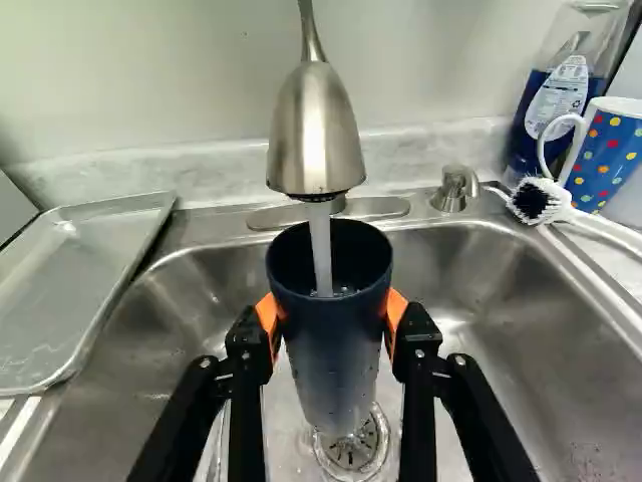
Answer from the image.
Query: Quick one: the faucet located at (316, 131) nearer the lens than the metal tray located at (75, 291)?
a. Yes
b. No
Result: a
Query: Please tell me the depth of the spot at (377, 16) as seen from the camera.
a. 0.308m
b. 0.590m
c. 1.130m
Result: a
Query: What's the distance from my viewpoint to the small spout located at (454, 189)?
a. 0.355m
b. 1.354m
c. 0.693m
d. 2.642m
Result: a
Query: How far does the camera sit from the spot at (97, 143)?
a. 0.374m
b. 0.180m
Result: a
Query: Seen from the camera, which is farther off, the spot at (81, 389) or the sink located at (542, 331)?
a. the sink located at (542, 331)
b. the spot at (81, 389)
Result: a
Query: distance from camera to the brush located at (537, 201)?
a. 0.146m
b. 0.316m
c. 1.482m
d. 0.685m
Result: b
